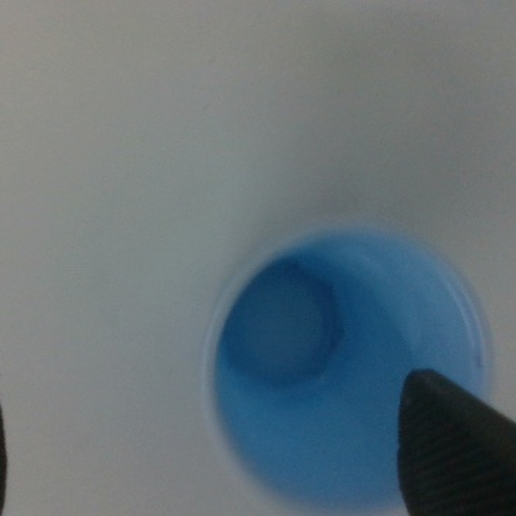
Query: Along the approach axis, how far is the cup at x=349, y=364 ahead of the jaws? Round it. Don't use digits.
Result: eleven centimetres
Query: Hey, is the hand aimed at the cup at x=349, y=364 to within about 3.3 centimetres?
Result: no
